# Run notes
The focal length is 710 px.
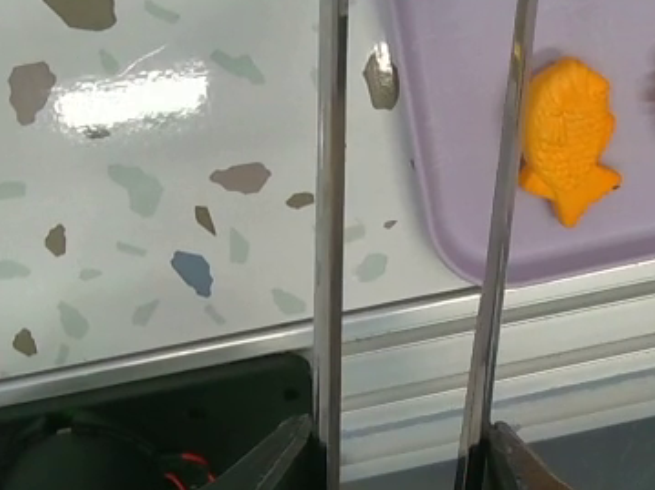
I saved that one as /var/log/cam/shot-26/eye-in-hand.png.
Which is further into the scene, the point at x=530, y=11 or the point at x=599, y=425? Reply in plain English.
It's the point at x=599, y=425.
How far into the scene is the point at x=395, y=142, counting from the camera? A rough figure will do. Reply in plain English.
Roughly 27 cm from the viewpoint.
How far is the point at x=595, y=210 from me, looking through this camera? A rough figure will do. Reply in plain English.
It's about 27 cm away.
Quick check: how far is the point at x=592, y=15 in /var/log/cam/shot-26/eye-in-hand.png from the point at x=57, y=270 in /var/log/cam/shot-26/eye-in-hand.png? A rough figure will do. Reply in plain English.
Roughly 22 cm.
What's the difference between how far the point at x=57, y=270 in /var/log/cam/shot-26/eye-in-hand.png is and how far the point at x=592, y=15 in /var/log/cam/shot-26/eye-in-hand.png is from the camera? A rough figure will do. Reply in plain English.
4 cm, approximately.
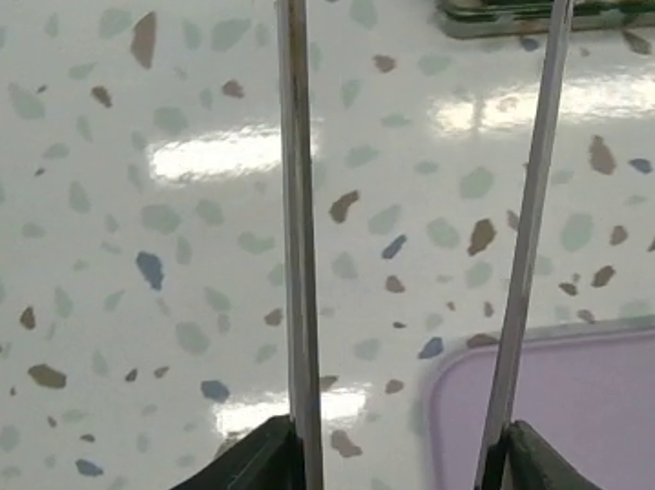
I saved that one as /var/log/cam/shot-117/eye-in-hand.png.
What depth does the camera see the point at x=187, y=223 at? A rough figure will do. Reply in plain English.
The point at x=187, y=223 sits about 39 cm away.
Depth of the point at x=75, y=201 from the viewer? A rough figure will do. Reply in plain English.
About 40 cm from the camera.
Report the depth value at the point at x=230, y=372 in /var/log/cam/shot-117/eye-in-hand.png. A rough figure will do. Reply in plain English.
39 cm from the camera.
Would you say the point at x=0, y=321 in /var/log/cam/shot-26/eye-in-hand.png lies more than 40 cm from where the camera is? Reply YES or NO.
NO
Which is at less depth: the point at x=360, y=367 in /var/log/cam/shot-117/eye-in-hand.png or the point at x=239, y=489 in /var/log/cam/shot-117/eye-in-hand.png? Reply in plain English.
The point at x=239, y=489 in /var/log/cam/shot-117/eye-in-hand.png, by the look of it.
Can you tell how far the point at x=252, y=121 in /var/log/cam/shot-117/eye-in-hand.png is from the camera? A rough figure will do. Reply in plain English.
Roughly 38 cm from the viewpoint.
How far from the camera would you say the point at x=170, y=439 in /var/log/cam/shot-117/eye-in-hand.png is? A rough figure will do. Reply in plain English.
Around 40 cm.
